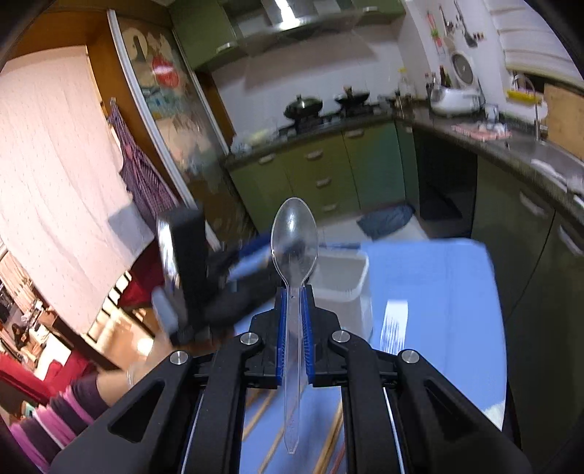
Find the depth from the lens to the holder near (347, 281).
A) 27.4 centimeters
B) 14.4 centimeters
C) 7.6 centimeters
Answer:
A) 27.4 centimeters
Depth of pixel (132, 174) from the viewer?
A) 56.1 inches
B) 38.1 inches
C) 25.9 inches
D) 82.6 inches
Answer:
B) 38.1 inches
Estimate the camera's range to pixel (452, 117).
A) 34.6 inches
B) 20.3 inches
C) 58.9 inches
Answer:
A) 34.6 inches
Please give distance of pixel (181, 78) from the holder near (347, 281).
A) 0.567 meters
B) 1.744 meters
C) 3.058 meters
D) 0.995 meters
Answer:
B) 1.744 meters
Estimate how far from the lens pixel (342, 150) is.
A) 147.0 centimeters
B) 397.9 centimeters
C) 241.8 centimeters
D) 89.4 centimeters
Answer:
A) 147.0 centimeters
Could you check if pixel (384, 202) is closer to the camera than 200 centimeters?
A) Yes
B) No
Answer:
A) Yes
